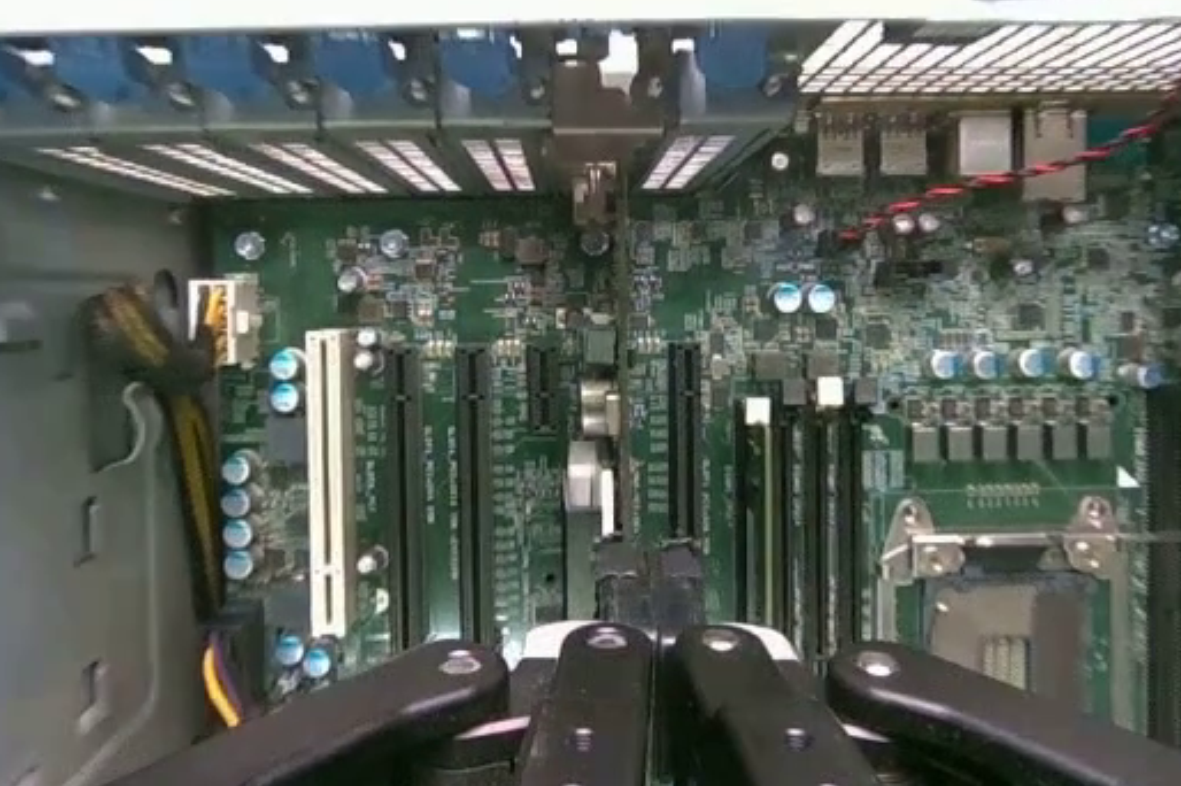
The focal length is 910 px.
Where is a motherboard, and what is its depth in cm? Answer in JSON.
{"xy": [888, 419], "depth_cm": 26.8}
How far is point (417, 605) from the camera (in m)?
0.264
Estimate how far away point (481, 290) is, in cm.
26.5
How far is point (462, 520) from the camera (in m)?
0.265
